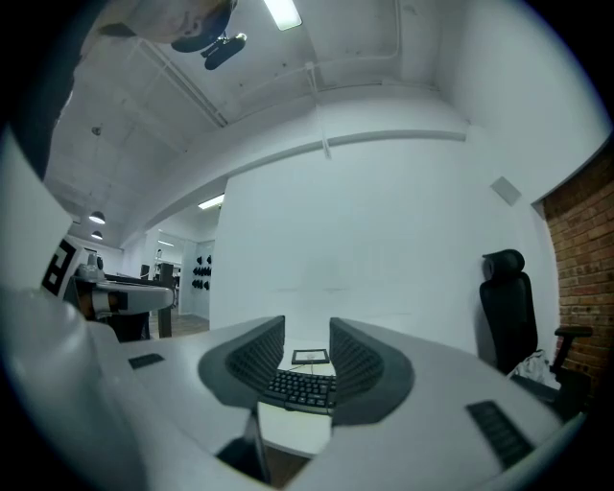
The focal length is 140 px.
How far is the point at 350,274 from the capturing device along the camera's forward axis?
75.5 cm

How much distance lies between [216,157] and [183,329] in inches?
127.55

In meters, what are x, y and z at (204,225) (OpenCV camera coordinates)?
(-2.789, -0.521, 3.396)

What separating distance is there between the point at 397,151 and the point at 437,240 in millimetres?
681

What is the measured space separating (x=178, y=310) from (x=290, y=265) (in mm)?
4213

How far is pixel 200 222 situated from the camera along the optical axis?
342.4 cm

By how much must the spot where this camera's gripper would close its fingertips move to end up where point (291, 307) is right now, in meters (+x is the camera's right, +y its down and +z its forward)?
(-0.095, 0.310, 0.696)

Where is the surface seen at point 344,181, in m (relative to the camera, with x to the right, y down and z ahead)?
(0.240, -0.422, 0.903)

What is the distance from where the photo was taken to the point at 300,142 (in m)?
1.050

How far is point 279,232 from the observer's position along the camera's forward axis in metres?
0.945

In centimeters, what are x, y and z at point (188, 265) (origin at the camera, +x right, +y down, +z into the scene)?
(-325.1, 54.1, 325.0)

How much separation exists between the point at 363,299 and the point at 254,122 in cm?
216.9

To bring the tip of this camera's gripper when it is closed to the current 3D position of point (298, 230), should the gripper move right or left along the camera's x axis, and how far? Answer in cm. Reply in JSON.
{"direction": "left", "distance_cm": 5.5}

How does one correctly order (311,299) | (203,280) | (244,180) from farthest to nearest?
(203,280) → (244,180) → (311,299)

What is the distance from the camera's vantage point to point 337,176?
92.9 cm

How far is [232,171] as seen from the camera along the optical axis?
4.033 feet

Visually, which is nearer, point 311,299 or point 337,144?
point 311,299

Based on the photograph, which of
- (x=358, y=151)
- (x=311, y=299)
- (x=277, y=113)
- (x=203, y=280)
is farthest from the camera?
(x=203, y=280)

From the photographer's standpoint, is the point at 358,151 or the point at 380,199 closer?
the point at 380,199

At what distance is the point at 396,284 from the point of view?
0.671 m

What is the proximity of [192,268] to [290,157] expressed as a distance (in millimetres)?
4031

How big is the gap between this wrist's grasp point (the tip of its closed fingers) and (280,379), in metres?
0.425

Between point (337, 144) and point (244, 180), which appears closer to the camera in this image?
point (337, 144)

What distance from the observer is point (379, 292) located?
0.689 meters

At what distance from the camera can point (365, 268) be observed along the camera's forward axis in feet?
2.428

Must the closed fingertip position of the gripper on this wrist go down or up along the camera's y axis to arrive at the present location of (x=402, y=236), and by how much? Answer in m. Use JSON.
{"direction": "up", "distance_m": 0.102}

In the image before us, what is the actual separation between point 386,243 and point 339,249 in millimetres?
264
